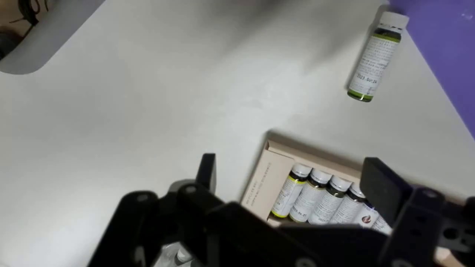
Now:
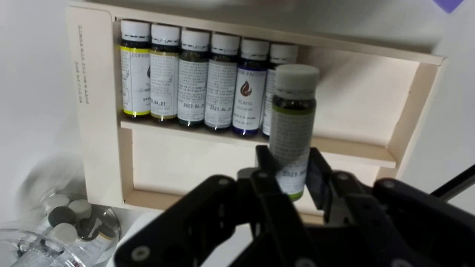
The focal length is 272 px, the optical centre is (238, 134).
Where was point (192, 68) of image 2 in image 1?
[332, 200]
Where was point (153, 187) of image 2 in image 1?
hidden
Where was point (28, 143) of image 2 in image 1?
hidden
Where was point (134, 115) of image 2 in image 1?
[281, 217]
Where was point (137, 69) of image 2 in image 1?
[296, 192]
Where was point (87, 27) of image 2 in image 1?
[275, 165]
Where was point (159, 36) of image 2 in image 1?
[319, 177]
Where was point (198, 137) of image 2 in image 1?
hidden
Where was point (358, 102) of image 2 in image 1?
hidden
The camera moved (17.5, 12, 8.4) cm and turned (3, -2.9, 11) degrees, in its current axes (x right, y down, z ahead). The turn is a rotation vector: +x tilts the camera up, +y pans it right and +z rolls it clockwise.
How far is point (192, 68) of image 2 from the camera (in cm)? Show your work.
In image 1: (332, 200)
Lens distortion: small
Without the rotation = (332, 200) rotated by (-3, 2.9, -11) degrees = (362, 195)
Disparity in x = 362 - 192 = 170 px
Pixels from centre = 362 - 238 = 124 px
Depth = (focal length · move right - pixels from centre · move ahead) / disparity = (272 · 17.5 - 124 · 8.4) / 170 = (4760 - 1041.6) / 170 = 3718.4 / 170 = 21.9 cm
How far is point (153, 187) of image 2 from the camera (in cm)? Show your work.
In image 1: hidden, so can't triangulate
Estimated depth ≈ 28.9 cm
